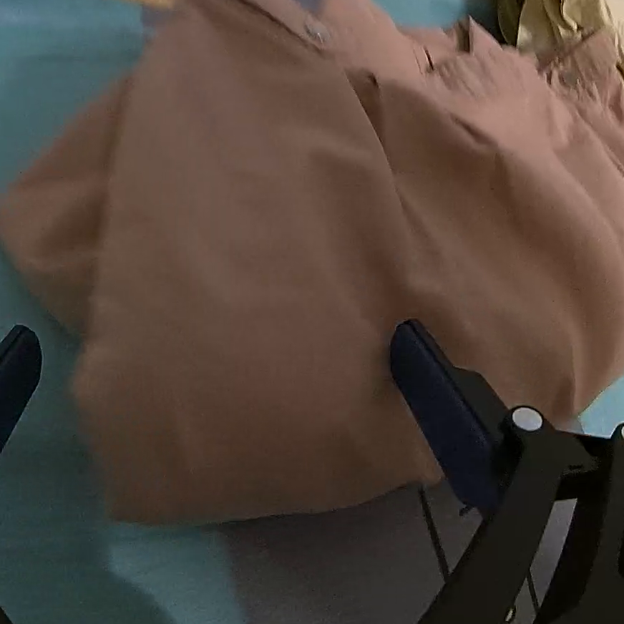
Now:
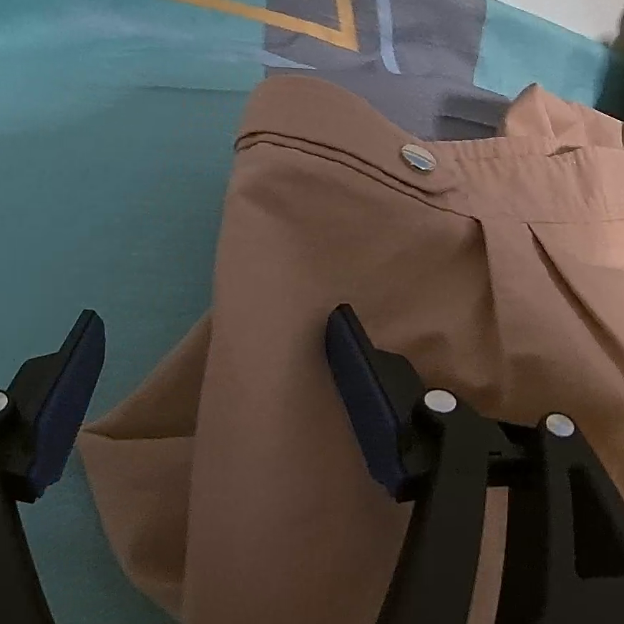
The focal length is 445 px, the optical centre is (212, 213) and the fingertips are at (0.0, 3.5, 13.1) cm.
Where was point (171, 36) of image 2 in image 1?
[57, 21]
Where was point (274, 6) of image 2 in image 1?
out of view
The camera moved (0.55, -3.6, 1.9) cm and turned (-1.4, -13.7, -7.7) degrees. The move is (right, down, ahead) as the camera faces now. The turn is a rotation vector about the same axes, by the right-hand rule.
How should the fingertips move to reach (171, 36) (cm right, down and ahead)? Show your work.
Same point in image 1: (57, 21)
Lens distortion: too large to triangulate
Depth by eye ~ 28.0 cm
Right of the camera ~ -2.7 cm
Down from the camera ~ -11.8 cm
From the fingertips = (right, down, depth) - fingertips = (-2.7, -11.8, 28.0) - (0.0, 3.5, 13.1) = (-2.7, -15.3, 14.9) cm
Between the fingers? no
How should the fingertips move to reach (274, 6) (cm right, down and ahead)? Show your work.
Same point in image 1: out of view, so can't triangulate
Depth by eye ~ 27.1 cm
Right of the camera ~ 4.1 cm
Down from the camera ~ -13.7 cm
From the fingertips = (right, down, depth) - fingertips = (4.1, -13.7, 27.1) - (0.0, 3.5, 13.1) = (4.1, -17.2, 14.0) cm
Between the fingers? no
